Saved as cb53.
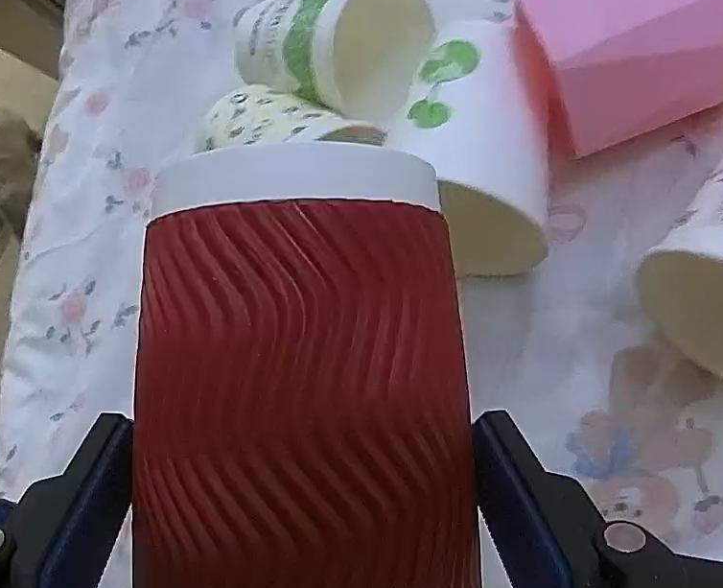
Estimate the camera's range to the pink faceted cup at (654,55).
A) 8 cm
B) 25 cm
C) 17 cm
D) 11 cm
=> C) 17 cm
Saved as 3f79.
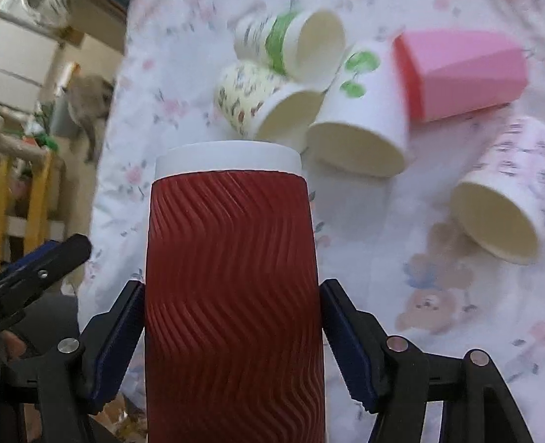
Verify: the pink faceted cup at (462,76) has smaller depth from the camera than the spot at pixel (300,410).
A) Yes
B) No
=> B) No
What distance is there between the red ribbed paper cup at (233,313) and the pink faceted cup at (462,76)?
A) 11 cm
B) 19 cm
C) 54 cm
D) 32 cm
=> B) 19 cm
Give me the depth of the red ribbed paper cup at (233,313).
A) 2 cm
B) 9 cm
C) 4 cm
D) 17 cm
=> B) 9 cm
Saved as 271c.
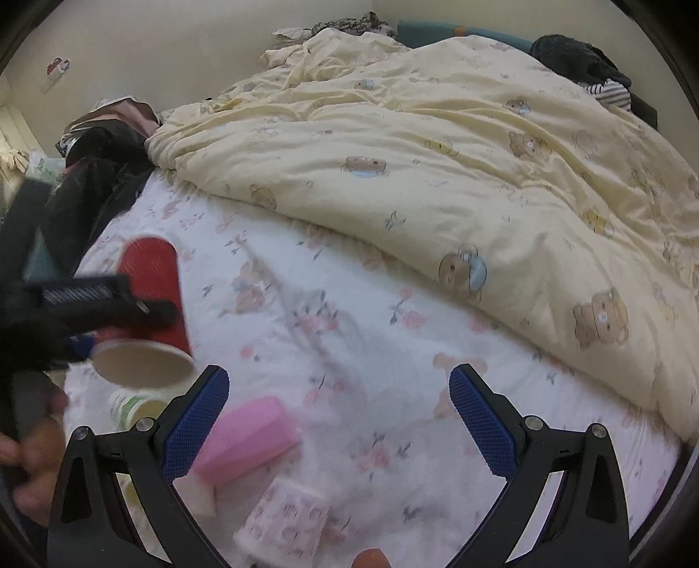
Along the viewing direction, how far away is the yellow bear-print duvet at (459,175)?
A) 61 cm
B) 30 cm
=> B) 30 cm
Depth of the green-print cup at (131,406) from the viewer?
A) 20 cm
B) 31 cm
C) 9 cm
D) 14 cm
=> A) 20 cm
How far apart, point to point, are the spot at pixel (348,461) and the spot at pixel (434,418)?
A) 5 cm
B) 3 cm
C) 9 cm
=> C) 9 cm
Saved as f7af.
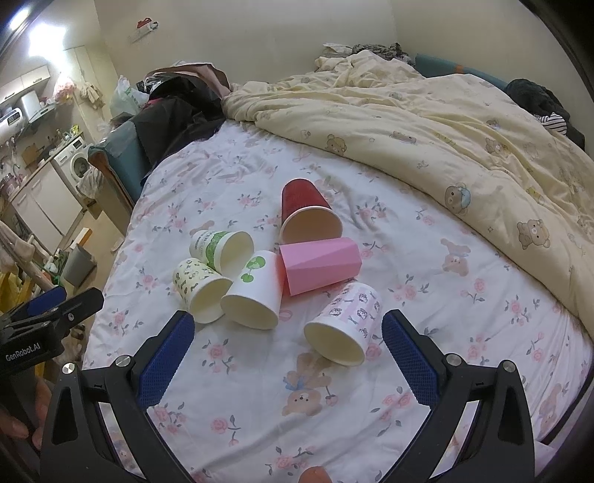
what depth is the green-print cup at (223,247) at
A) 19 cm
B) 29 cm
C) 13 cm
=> B) 29 cm
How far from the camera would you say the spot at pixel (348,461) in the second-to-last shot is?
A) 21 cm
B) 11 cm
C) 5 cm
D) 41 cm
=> A) 21 cm
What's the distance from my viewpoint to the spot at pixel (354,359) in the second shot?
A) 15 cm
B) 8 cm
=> B) 8 cm
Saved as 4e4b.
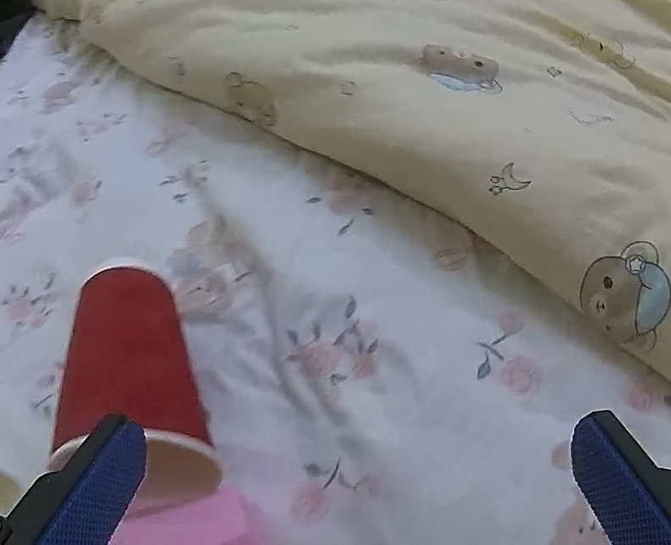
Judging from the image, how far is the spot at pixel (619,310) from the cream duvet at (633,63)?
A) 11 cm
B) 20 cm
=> B) 20 cm
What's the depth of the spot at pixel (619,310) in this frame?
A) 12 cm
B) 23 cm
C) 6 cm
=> B) 23 cm
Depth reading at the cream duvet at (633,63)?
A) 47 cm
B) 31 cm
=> B) 31 cm
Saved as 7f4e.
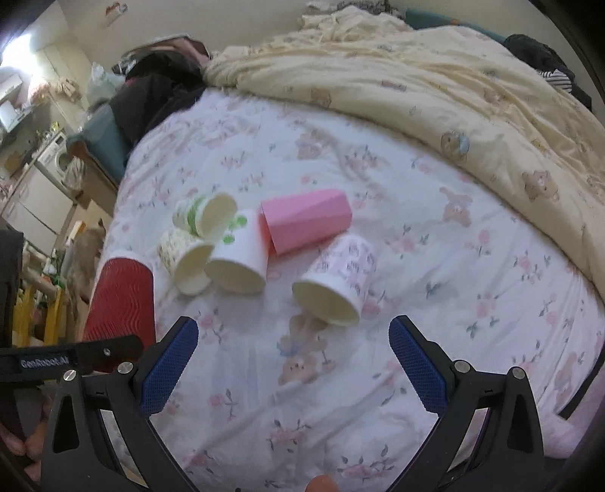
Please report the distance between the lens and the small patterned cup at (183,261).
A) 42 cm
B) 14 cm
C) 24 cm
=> C) 24 cm
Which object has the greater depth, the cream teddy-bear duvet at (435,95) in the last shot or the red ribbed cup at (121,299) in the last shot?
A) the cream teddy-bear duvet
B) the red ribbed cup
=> A) the cream teddy-bear duvet
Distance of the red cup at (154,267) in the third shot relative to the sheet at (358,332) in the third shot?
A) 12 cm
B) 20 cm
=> B) 20 cm
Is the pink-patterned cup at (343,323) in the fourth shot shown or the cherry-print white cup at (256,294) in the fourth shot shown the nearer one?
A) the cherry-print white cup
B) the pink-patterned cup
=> B) the pink-patterned cup
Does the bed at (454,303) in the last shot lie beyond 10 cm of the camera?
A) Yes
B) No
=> A) Yes
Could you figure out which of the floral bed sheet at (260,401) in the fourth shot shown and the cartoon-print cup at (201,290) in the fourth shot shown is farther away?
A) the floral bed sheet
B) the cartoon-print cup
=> B) the cartoon-print cup
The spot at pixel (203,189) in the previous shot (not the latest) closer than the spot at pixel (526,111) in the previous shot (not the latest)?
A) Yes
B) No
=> B) No
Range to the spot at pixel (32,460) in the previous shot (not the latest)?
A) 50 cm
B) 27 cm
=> B) 27 cm
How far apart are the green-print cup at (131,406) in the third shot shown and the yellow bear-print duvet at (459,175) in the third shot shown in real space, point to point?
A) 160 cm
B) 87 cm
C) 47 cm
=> C) 47 cm
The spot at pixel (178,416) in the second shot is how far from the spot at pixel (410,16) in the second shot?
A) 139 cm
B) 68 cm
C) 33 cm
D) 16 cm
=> C) 33 cm
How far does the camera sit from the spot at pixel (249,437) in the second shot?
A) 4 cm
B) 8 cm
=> B) 8 cm
